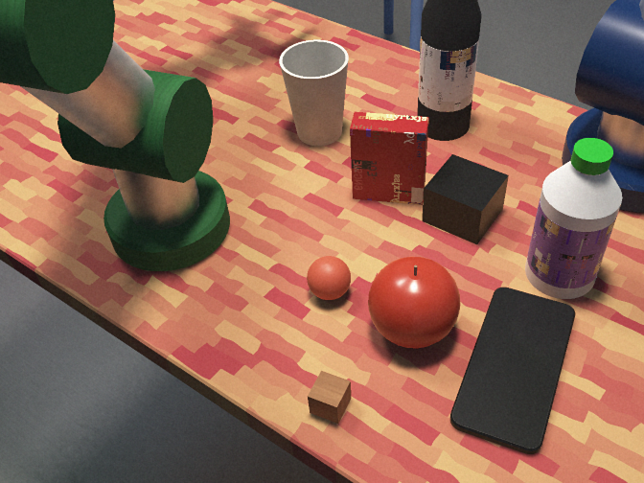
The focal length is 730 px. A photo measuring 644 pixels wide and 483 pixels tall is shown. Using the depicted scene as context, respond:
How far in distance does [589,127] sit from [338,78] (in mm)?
269

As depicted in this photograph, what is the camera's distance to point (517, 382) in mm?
583

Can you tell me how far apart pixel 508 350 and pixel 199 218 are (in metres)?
0.308

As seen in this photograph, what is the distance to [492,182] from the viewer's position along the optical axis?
690 millimetres

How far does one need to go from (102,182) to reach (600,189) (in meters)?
0.510

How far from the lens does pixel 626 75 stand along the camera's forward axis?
64.2 cm

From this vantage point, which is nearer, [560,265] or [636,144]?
[560,265]

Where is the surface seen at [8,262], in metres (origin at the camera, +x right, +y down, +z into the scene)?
(-0.317, 0.021, 0.750)

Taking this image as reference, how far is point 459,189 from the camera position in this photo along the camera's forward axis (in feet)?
2.253

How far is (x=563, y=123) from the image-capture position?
0.816 m

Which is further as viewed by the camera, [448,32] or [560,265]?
[448,32]

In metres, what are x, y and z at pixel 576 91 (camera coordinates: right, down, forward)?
(0.245, -0.145, 0.692)

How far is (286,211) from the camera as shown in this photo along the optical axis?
74.6 cm

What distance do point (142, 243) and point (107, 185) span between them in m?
0.143

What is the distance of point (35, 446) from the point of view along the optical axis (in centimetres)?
127.0

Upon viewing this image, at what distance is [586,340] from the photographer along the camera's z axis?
61.5cm

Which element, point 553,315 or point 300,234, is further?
point 300,234
